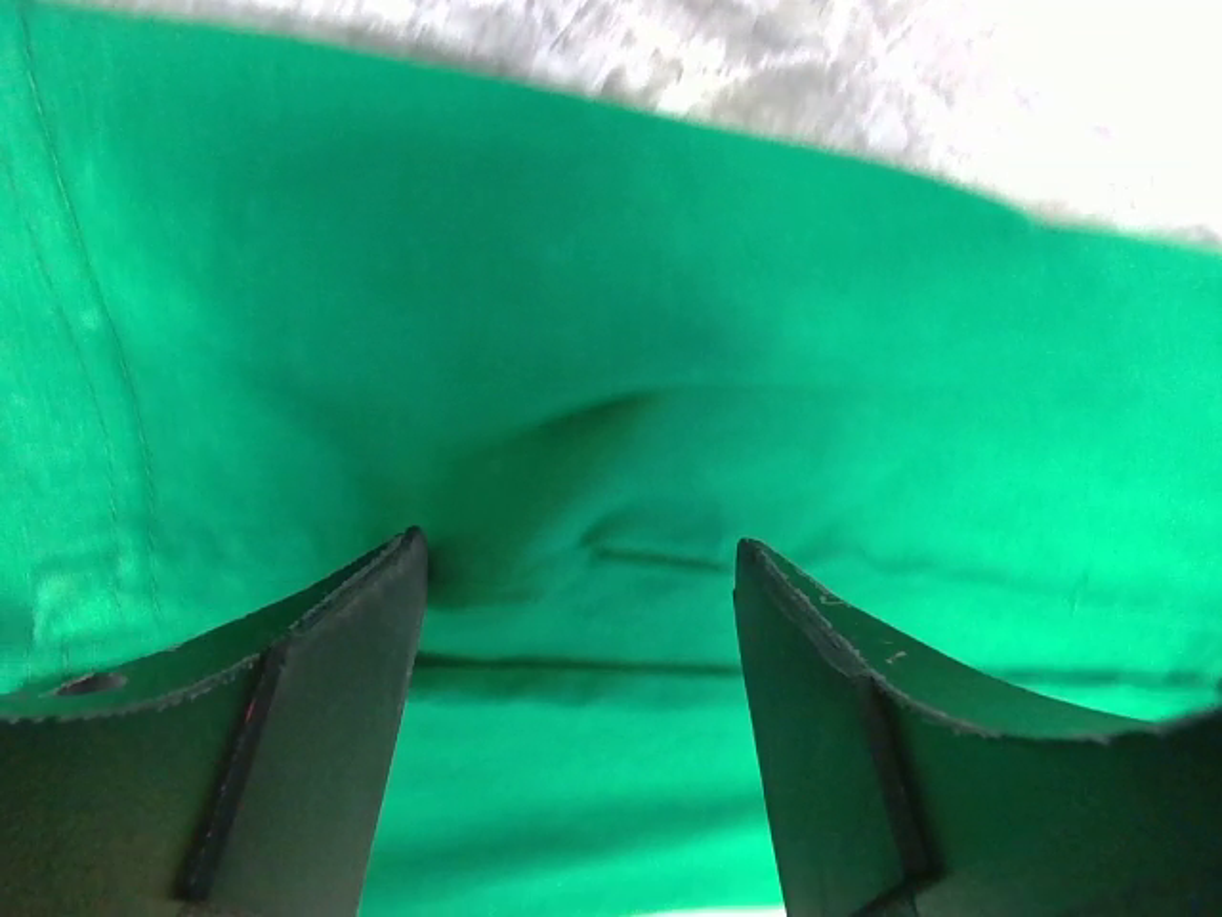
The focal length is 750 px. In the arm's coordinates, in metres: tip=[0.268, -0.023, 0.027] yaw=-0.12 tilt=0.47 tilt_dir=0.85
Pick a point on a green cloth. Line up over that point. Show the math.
Green cloth: pixel (333, 300)
Where the gripper would land: (567, 525)
Offset right in the picture ≈ -0.039 m
Offset up in the picture ≈ 0.050 m
Picture right, in the arm's axes = (cos(yaw), sin(yaw)) = (cos(-0.12), sin(-0.12)) = (0.993, -0.120)
Picture up, in the arm's axes = (-sin(yaw), cos(yaw)) = (0.120, 0.993)
Move = offset right · picture right + offset up · picture up = -0.039 · (0.993, -0.120) + 0.050 · (0.120, 0.993) = (-0.033, 0.054) m
New position = tip + move = (0.268, -0.023) + (-0.033, 0.054) = (0.235, 0.031) m
Distance to move = √((-0.033)² + 0.054²) = 0.063 m
Lined up to begin with (within 0.02 m)? 0.063 ≥ 0.02, so no
